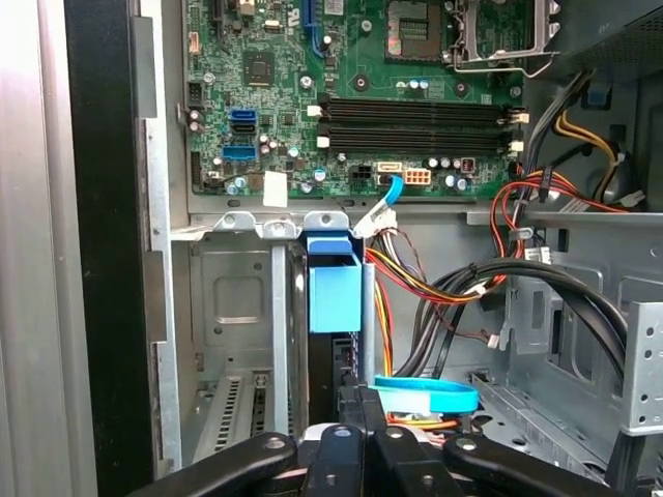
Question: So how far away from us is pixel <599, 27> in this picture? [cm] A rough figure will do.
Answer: approximately 25 cm

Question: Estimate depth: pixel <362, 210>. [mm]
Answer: approximately 314 mm

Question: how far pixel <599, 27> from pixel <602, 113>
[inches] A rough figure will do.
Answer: approximately 4 in

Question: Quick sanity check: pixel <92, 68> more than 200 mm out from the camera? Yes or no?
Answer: no

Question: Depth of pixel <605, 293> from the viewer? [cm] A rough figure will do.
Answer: approximately 24 cm

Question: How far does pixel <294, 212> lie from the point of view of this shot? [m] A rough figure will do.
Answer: approximately 0.29 m

